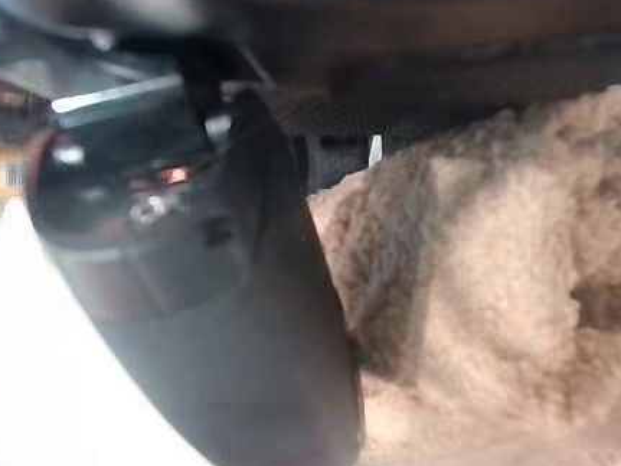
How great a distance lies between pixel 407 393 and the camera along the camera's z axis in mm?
79

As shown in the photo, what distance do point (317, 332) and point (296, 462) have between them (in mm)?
25

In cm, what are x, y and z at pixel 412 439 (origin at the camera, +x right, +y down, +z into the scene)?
(2.0, 4.1, 8.2)

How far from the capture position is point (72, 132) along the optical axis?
0.180 feet

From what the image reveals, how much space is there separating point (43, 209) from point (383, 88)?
43 mm

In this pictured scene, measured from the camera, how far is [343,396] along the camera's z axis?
0.074 metres

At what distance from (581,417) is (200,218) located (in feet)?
0.243

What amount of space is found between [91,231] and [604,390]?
0.085 m

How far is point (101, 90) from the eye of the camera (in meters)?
0.055

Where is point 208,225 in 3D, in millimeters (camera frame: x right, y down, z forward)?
(-12, -1, 52)

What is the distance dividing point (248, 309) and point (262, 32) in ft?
0.112

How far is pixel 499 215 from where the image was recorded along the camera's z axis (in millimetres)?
65

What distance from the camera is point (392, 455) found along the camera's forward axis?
0.084 meters

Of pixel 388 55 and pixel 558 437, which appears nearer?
pixel 388 55

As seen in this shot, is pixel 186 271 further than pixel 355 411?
No

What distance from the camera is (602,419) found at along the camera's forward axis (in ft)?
0.241

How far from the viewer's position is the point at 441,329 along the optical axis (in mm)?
72

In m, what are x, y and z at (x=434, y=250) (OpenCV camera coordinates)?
(0.021, 0.003, 0.071)

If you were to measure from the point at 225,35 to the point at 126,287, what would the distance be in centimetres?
3.2

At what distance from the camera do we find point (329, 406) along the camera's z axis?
0.072m

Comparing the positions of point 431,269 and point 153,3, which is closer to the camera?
point 153,3
